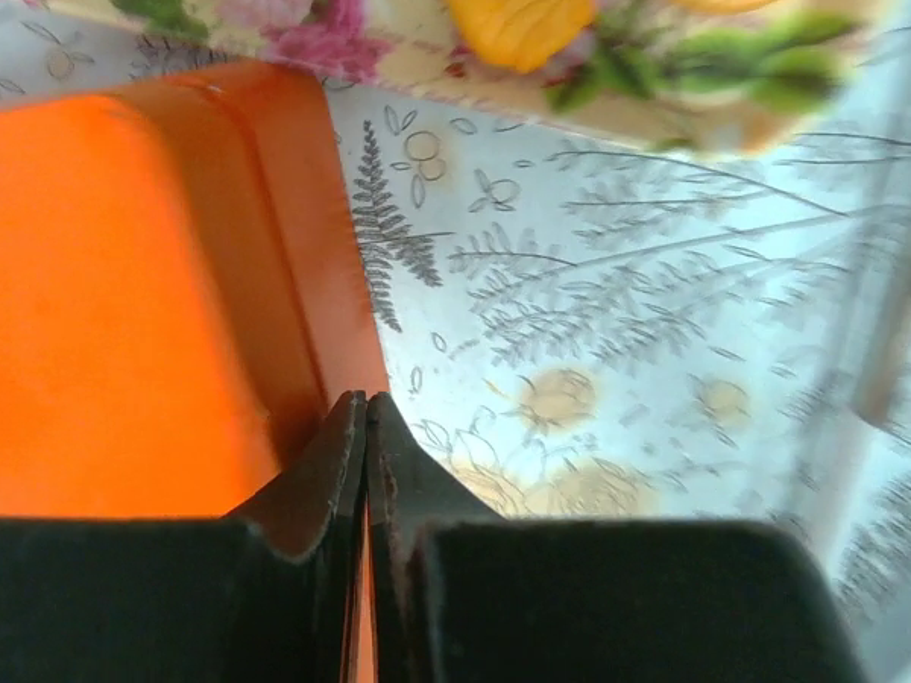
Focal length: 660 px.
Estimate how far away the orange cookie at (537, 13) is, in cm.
13.3
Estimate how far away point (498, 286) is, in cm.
18.4
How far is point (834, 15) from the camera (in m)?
0.132
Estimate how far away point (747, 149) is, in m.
0.139
